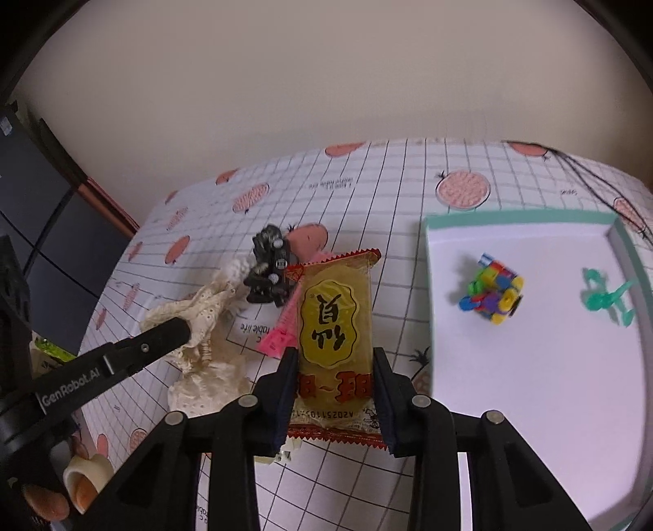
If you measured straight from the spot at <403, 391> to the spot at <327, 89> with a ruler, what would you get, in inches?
approx. 17.3 inches
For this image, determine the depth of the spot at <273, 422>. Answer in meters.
approx. 0.072 meters
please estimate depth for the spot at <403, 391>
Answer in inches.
approx. 3.4 inches
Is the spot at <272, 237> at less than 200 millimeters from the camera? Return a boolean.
false
